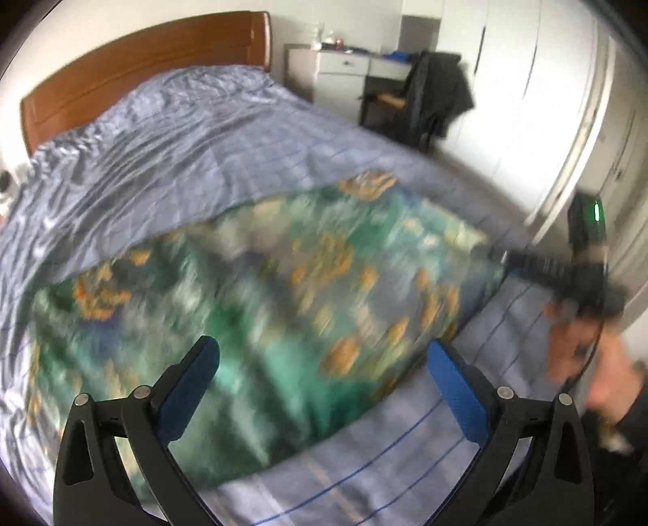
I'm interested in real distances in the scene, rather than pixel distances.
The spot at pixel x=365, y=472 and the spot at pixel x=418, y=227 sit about 27.9cm from each other.
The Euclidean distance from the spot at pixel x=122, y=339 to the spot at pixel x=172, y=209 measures 29.4cm.
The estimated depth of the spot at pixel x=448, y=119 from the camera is 159.5cm.
